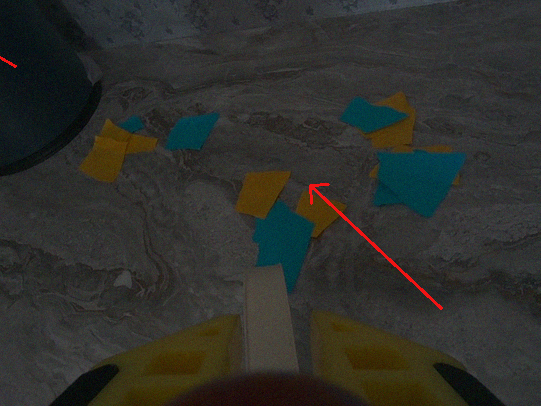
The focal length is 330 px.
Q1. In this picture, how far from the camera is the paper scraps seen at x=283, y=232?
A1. Maybe 0.323 m.

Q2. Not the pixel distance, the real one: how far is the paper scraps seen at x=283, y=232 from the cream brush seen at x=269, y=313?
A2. They're about 0.171 m apart.

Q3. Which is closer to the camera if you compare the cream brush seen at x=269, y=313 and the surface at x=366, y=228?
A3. the cream brush seen at x=269, y=313

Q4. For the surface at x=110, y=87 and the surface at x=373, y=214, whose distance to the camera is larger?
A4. The more distant is the surface at x=110, y=87.

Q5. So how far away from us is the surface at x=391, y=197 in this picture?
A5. Somewhere near 0.314 m.

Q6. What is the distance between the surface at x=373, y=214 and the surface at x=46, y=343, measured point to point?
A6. Roughly 0.340 m.

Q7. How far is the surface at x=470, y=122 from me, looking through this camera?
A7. It's 0.340 m away.

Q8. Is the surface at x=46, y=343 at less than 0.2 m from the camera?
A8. no

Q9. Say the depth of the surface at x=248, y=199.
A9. I'd estimate 0.352 m.

